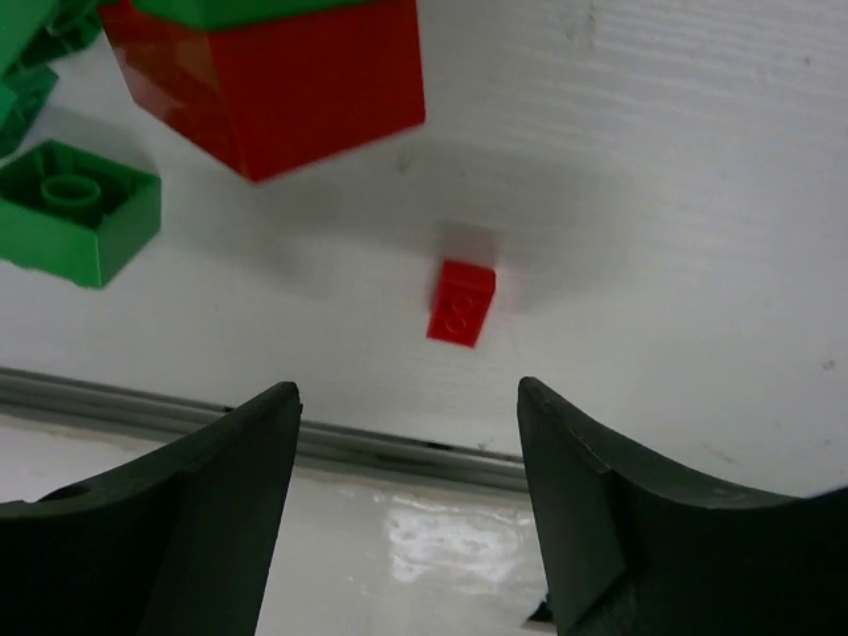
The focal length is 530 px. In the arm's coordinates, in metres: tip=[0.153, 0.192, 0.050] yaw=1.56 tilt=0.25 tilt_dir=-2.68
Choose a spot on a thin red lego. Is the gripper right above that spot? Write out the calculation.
Thin red lego: at (467, 285)
Spot straight below the gripper: (421, 324)
Offset right in the image ≈ 0.015 m
Offset up in the image ≈ 0.022 m
Image right, in the arm's axes = (cos(yaw), sin(yaw)) = (cos(1.56), sin(1.56)) = (0.011, 1.000)
Image up, in the arm's axes = (-sin(yaw), cos(yaw)) = (-1.000, 0.011)
Move = offset right · image right + offset up · image up = 0.015 · (0.011, 1.000) + 0.022 · (-1.000, 0.011) = (-0.022, 0.015) m
New position = tip + move = (0.153, 0.192) + (-0.022, 0.015) = (0.131, 0.207) m
Distance to move = √((-0.022)² + 0.015²) = 0.027 m
Lined up (within 0.02 m)? 0.027 ≥ 0.02, so no
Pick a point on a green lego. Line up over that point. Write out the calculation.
Green lego: at (81, 212)
Spot straight below the gripper: (421, 324)
Offset right in the image ≈ -0.084 m
Offset up in the image ≈ 0.048 m
Image right, in the arm's axes = (cos(yaw), sin(yaw)) = (cos(1.56), sin(1.56)) = (0.011, 1.000)
Image up, in the arm's axes = (-sin(yaw), cos(yaw)) = (-1.000, 0.011)
Move = offset right · image right + offset up · image up = -0.084 · (0.011, 1.000) + 0.048 · (-1.000, 0.011) = (-0.049, -0.083) m
New position = tip + move = (0.153, 0.192) + (-0.049, -0.083) = (0.104, 0.109) m
Distance to move = √((-0.049)² + (-0.083)²) = 0.096 m
Lined up before moving (within 0.02 m)? 0.096 ≥ 0.02, so no
